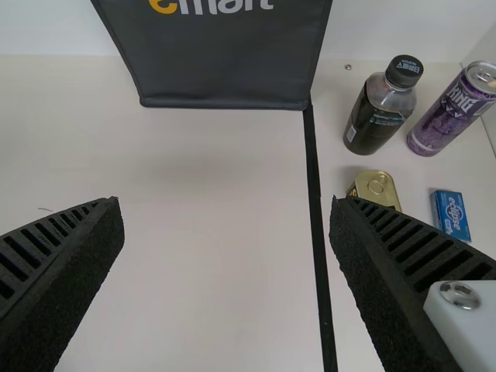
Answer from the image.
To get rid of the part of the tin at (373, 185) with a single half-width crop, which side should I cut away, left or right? right
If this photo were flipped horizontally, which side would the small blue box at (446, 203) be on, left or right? left
